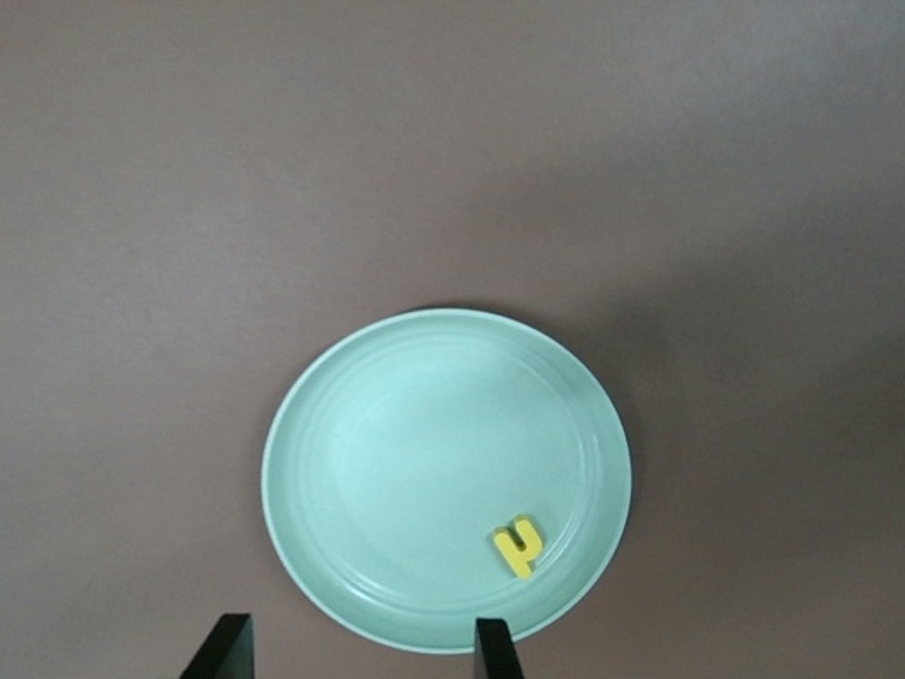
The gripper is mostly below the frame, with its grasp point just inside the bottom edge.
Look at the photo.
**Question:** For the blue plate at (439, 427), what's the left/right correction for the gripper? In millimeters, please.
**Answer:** 30 millimeters to the right, roughly.

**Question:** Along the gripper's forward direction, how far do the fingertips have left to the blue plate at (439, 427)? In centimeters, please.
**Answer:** That'd be 21.3 centimeters.

